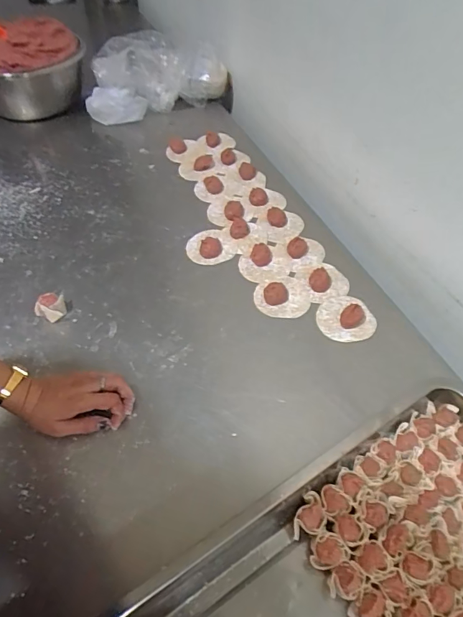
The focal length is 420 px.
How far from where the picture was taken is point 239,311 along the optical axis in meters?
0.65

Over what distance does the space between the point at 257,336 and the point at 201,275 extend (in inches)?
5.97

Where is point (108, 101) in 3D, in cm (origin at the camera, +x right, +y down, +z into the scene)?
(-28.6, -48.4, 99.0)

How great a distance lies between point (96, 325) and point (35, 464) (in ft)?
0.68

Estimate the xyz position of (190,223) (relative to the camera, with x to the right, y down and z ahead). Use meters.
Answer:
(-0.074, -0.154, 0.772)

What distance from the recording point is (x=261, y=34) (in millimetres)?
1195

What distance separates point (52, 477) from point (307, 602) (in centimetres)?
30.5

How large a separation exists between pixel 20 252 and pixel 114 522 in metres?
0.48

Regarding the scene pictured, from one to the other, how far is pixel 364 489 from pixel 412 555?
7.1 centimetres

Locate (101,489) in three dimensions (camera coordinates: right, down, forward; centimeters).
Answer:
(-14.8, 20.6, 48.3)

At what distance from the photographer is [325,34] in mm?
1028

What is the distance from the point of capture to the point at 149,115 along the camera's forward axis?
1.03 metres

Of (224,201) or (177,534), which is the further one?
(224,201)

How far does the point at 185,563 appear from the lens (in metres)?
0.40

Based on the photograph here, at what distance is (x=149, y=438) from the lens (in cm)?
52.1

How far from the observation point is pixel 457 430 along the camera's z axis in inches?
19.33

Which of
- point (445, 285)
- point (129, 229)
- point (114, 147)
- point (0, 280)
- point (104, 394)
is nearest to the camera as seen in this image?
point (104, 394)

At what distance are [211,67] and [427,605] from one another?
3.623 feet

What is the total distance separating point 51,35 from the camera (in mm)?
990

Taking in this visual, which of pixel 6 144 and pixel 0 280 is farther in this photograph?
pixel 6 144

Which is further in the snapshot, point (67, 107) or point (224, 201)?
point (67, 107)

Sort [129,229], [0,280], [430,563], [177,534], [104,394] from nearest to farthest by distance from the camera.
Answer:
[430,563] < [177,534] < [104,394] < [0,280] < [129,229]

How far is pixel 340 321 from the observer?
0.62 metres
